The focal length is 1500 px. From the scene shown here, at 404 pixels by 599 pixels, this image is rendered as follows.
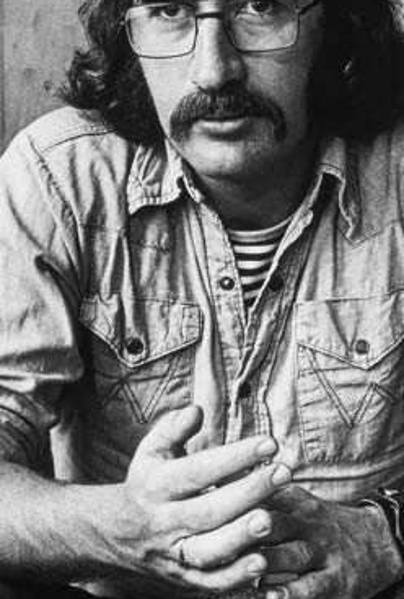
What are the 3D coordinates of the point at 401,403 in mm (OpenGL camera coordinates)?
(195, -102, -1461)

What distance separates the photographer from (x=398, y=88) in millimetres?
1505

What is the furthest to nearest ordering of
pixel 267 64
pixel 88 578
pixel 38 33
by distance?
pixel 38 33 > pixel 267 64 > pixel 88 578

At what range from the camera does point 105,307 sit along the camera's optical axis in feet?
4.62

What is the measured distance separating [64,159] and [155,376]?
220mm

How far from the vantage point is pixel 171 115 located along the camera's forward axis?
54.8 inches

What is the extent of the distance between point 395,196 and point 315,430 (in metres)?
0.24

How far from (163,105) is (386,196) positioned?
0.76 ft

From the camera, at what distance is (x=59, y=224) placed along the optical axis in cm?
139

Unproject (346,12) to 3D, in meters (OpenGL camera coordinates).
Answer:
(0.14, 0.29, -1.53)

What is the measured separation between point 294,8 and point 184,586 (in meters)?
0.57

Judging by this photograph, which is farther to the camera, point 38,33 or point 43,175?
point 38,33

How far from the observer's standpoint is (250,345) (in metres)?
1.43

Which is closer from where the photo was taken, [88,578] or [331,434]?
[88,578]

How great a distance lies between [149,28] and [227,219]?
7.6 inches

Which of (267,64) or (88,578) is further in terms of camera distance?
(267,64)

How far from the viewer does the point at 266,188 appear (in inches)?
57.0

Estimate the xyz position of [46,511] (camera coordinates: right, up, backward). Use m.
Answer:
(-0.12, -0.16, -1.15)

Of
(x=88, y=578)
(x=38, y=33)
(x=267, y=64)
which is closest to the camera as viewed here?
(x=88, y=578)

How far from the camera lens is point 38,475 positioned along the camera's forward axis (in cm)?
122

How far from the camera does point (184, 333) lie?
4.67 feet

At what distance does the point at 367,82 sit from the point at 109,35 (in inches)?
10.2

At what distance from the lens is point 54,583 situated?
1.20 metres
